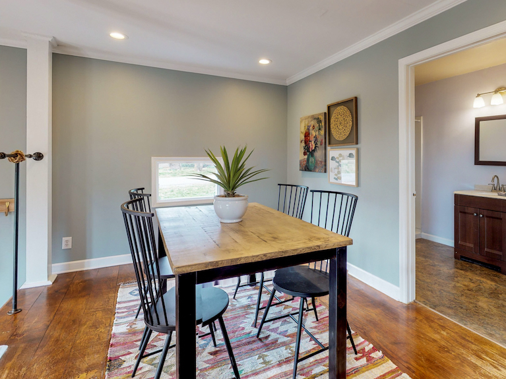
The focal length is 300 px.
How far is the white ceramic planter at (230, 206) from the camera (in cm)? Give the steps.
Opposite edges: (213, 205), (247, 205)
Actual span ≈ 22.2 cm
Apparent span = 247 - 213 = 34 px
Depth = focal length * actual span / apparent span = 300 * 22.2 / 34 = 195.9 cm
